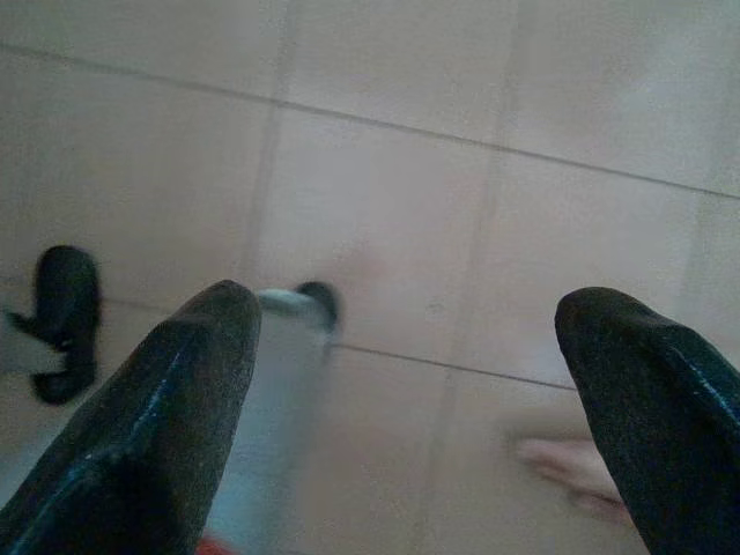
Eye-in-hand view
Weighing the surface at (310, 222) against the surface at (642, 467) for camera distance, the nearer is the surface at (642, 467).
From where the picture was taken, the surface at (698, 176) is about 630 mm away.
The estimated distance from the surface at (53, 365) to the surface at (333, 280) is 360 mm.
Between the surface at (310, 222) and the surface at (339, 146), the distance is 105 mm.
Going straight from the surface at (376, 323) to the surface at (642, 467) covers 553 mm.
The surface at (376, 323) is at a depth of 624 mm.
